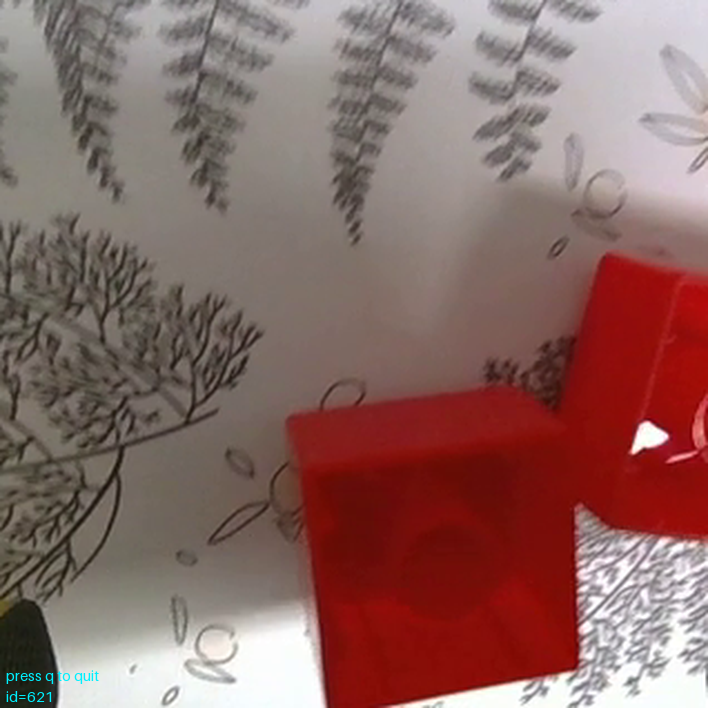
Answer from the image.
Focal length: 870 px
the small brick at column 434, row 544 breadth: 3.1 centimeters.
